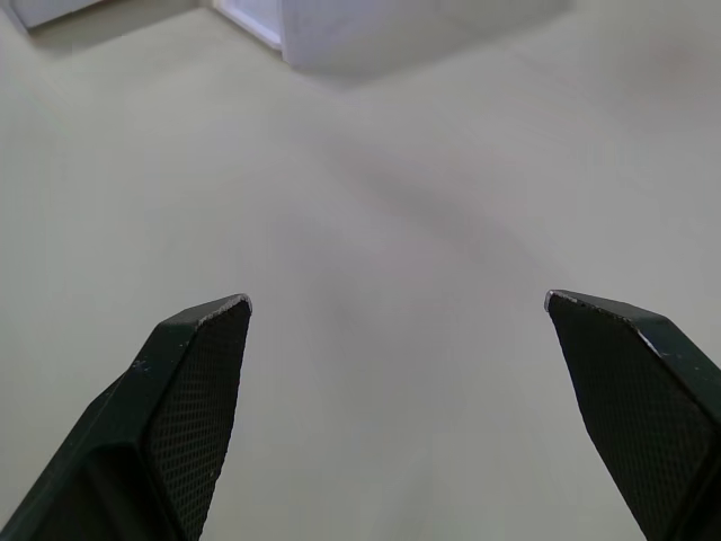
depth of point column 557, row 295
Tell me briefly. 3.8 inches from the camera.
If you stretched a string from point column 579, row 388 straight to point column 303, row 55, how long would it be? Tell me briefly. Approximately 9.9 inches.
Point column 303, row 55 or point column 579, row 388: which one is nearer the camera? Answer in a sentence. Point column 579, row 388 is closer to the camera.
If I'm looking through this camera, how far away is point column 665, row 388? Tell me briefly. Roughly 2.5 inches.
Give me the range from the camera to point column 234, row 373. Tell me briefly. Around 3.6 inches.
